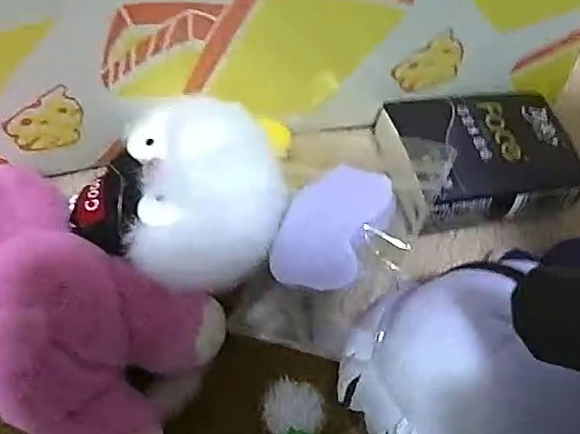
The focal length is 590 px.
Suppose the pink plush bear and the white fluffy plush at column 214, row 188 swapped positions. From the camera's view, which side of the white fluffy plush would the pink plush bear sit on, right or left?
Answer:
right
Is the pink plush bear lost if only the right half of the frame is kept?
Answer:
yes
